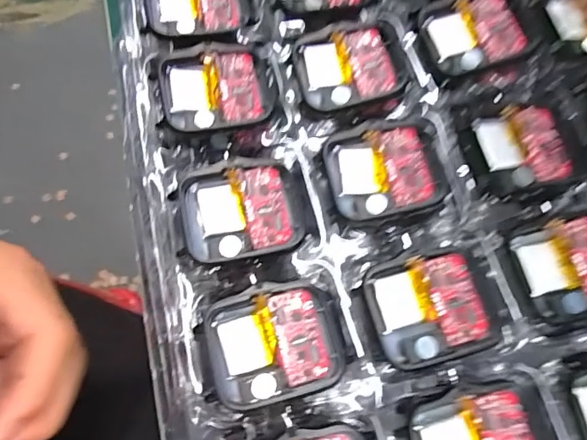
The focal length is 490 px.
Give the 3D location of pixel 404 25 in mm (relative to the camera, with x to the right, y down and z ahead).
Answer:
(48, -84, 210)

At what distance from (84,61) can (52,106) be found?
0.434 feet

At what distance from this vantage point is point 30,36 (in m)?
1.120

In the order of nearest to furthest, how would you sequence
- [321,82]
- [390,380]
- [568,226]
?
[390,380] → [568,226] → [321,82]

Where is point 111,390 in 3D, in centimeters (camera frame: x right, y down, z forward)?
(-13.6, 12.7, 36.1)

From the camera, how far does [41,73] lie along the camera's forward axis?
1089mm

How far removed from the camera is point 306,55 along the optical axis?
206 mm

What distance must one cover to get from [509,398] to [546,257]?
5.4 centimetres

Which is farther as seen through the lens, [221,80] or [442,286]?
[221,80]

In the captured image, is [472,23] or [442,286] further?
[472,23]

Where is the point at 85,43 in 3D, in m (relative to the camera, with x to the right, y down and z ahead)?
(-0.478, -0.405, 1.113)

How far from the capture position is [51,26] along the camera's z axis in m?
1.124

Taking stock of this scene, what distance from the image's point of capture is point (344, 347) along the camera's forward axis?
0.538 feet

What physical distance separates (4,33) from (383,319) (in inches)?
49.50

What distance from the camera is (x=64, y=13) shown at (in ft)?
3.677

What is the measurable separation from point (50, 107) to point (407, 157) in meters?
1.066

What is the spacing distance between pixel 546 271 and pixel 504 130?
0.056 meters

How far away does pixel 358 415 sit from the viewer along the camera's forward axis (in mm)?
154

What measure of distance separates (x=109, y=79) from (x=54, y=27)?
0.199m

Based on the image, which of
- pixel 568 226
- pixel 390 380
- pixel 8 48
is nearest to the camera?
pixel 390 380

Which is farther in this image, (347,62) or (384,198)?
(347,62)

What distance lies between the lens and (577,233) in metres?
0.178

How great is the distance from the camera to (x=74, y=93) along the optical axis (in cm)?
107.0
